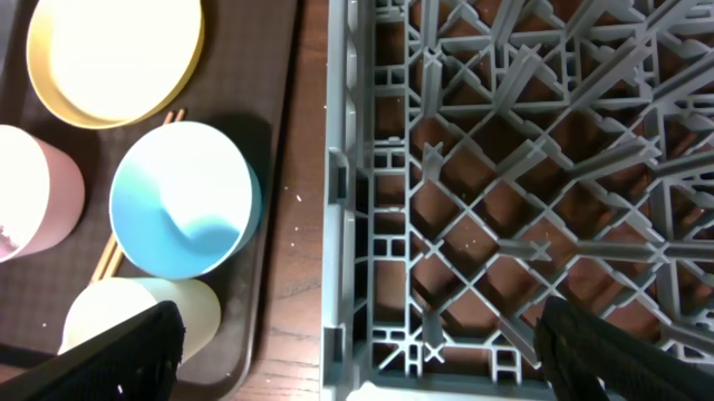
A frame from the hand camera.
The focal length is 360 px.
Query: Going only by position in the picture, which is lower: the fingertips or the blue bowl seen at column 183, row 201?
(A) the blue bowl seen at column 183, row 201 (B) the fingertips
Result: (B) the fingertips
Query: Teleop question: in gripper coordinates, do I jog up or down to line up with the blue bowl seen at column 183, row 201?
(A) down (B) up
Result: (A) down
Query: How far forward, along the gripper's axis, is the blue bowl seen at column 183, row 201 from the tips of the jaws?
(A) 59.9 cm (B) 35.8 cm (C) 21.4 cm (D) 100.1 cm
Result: (C) 21.4 cm
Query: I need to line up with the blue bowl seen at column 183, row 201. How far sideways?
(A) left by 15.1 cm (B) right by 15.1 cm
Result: (A) left by 15.1 cm
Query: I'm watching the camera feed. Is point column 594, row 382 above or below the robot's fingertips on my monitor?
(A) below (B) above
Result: (A) below
